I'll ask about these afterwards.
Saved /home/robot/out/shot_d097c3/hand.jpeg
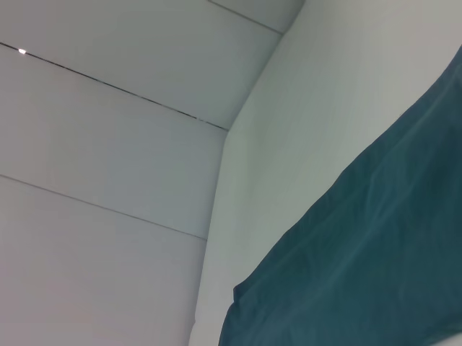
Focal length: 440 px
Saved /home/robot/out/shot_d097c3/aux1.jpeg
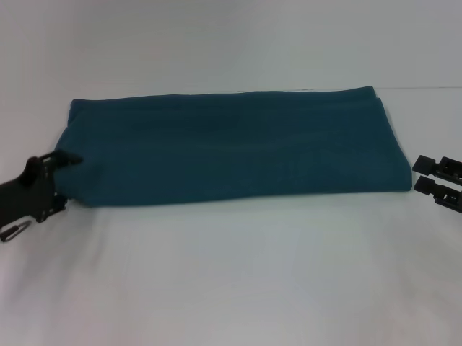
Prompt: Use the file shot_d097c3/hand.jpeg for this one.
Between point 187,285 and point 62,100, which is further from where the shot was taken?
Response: Point 62,100.

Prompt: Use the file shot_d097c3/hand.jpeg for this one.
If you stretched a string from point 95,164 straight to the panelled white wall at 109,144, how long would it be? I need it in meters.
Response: 0.078 meters.

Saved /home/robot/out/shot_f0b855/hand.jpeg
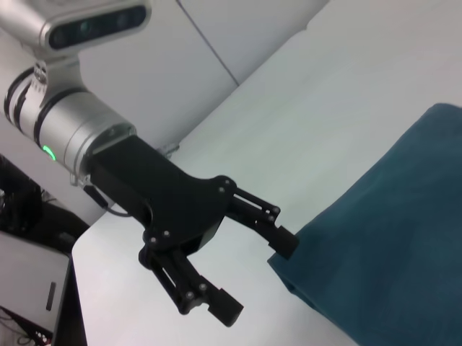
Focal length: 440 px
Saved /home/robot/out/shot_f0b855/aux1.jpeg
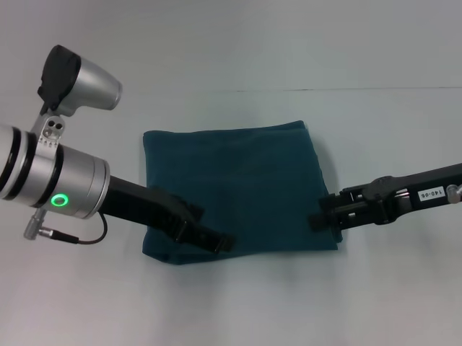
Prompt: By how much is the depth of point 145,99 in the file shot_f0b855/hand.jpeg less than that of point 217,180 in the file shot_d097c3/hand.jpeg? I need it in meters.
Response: 0.473 meters.

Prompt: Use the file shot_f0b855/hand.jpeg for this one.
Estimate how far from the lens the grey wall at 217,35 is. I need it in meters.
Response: 0.807 meters.

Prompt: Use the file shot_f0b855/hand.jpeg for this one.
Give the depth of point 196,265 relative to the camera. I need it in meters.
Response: 0.532 meters.

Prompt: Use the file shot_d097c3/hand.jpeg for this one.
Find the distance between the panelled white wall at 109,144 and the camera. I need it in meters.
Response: 1.184 meters.

